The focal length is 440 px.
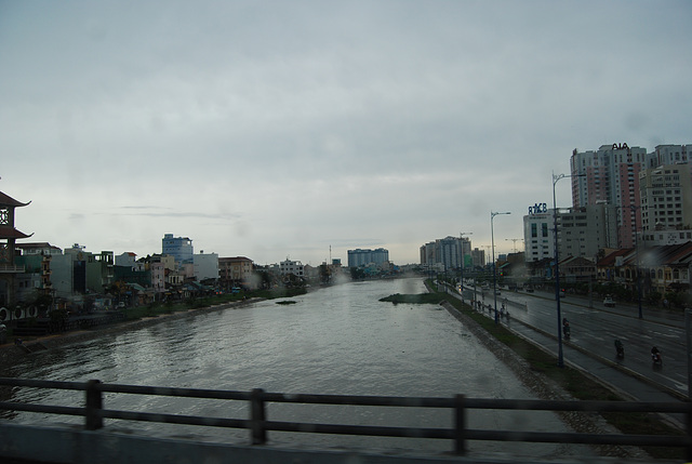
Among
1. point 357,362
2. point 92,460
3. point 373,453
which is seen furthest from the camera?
point 357,362

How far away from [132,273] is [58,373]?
40345 millimetres

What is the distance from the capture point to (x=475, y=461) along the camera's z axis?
3516 mm

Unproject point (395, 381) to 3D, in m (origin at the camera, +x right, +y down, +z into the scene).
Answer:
(2.12, 6.42, 19.09)

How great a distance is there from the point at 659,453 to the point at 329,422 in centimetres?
843

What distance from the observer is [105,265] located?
2202 inches

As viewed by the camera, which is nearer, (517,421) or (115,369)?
(517,421)

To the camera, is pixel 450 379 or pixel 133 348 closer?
pixel 450 379

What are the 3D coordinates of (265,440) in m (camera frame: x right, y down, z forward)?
(-0.73, 1.89, 4.02)

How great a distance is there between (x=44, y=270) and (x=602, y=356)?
48858mm

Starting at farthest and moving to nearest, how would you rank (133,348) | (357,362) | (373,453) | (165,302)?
(165,302)
(133,348)
(357,362)
(373,453)

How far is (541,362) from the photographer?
1898 centimetres

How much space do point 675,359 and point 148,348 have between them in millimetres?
30758

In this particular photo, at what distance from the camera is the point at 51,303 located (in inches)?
1633

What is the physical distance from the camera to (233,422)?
13.3ft

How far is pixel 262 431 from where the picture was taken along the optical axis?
13.1ft

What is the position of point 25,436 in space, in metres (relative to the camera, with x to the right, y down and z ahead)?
(-3.19, 2.03, 4.41)

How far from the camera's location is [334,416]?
47.5 ft

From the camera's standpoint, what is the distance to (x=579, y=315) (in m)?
36.8

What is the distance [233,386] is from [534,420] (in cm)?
1232

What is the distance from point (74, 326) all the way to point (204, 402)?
2872 cm

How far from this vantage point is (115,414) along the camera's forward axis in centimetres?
443

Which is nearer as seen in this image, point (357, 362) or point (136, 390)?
point (136, 390)
